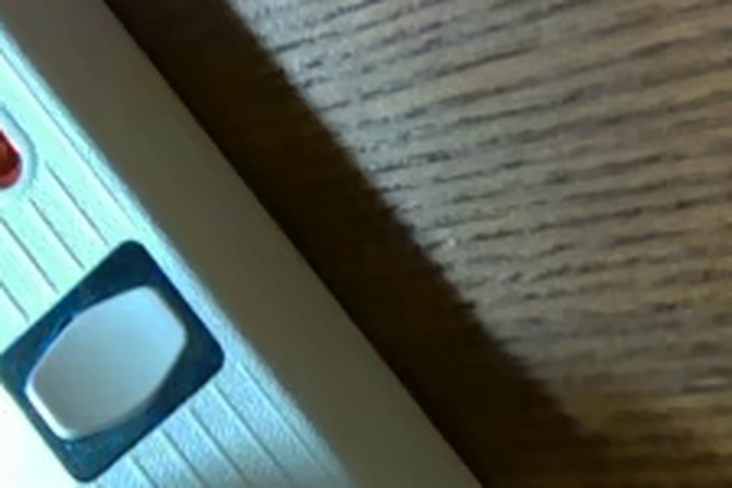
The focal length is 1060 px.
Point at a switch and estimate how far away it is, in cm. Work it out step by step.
Position in the image: (115, 352)
Edge pixels: (75, 320), (141, 408)
Size in pixels = sqrt((141 - 75)**2 + (408 - 320)**2) = 110 px
True size ~ 1.1 cm
Depth = focal length * true size / size in pixels = 1060 * 1.1 / 110 = 10.6 cm
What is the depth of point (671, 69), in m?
0.091
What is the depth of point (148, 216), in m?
0.100
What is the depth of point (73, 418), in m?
0.104
